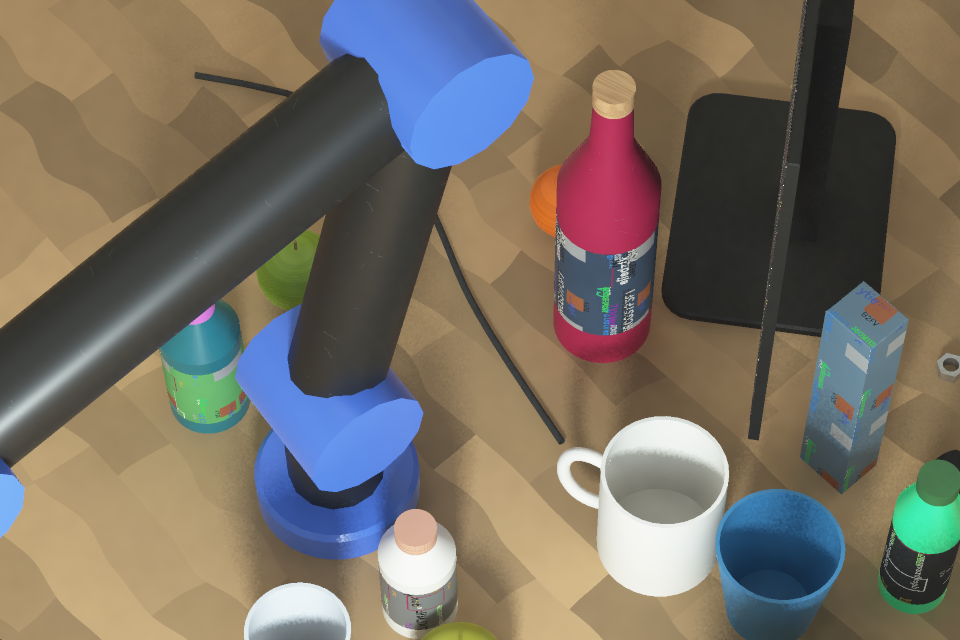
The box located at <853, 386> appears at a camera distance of 198 centimetres.
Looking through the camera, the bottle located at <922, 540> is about 195 centimetres away.
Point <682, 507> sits 209 centimetres from the camera.
